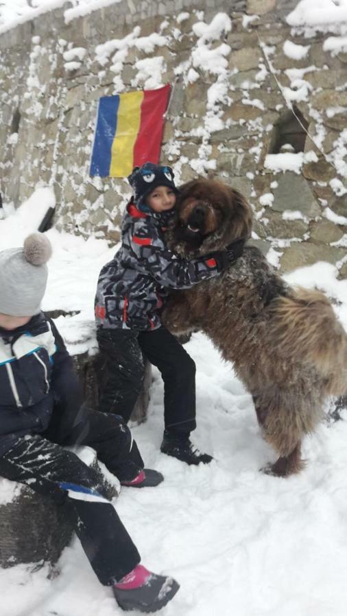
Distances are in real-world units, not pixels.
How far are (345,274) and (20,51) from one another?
6699 millimetres

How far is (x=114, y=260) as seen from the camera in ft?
8.75

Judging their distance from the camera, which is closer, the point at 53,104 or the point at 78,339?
the point at 78,339

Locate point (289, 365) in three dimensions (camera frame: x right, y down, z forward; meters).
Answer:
(0.59, 0.29, 2.34)

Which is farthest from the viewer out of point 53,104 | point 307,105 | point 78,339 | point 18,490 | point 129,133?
point 53,104

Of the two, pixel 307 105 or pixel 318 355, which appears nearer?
pixel 318 355

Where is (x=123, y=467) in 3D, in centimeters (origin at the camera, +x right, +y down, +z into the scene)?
(-25, 78, 226)

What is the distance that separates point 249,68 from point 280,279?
3.24 meters

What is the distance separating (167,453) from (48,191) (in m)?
5.55

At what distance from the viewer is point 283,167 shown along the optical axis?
4.62 metres

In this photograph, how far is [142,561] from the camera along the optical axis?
1.87m

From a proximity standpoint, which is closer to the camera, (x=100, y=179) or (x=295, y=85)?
(x=295, y=85)

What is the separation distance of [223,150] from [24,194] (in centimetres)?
406

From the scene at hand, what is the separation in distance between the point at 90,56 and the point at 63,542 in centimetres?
639

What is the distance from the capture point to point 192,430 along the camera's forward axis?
2.78m

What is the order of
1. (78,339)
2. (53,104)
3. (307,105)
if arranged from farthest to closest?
(53,104), (307,105), (78,339)

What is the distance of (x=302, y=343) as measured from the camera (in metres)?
2.24

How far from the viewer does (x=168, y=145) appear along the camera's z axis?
5.46 m

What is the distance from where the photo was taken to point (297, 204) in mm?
4590

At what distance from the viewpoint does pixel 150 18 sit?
5.62 metres

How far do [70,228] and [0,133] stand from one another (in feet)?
10.5

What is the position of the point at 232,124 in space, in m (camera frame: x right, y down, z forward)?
(0.62, -1.95, 4.93)

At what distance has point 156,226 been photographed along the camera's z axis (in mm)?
2469
